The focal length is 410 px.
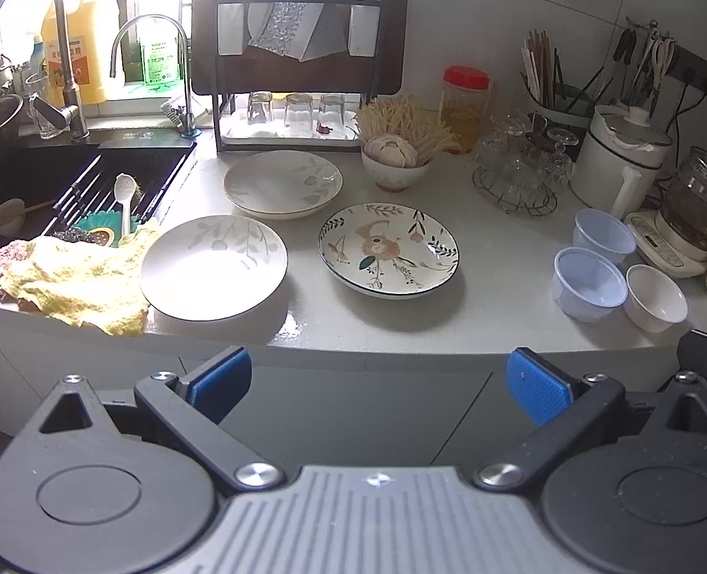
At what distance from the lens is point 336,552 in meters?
0.046

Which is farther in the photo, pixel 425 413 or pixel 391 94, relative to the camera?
pixel 391 94

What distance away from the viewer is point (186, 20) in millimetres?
663

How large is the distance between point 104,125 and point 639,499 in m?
1.070

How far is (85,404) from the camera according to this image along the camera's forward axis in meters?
0.078

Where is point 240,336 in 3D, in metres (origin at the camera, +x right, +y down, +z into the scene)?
(-0.128, 0.056, 0.457)

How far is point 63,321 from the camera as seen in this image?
429 mm

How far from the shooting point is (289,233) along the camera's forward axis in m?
0.587

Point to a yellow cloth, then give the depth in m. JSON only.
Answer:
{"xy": [78, 279], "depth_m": 0.470}

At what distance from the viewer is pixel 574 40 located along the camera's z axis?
0.697 metres

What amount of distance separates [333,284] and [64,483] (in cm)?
47.7

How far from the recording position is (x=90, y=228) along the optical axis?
671 mm

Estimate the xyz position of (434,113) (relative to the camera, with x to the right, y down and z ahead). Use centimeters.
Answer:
(17.5, -38.0, 84.5)

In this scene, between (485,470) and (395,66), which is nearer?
(485,470)

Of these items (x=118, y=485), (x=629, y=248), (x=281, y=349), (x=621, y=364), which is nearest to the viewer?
(x=118, y=485)

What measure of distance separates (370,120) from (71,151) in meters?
0.676

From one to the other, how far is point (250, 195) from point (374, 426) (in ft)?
1.342

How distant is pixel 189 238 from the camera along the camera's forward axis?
0.531 metres
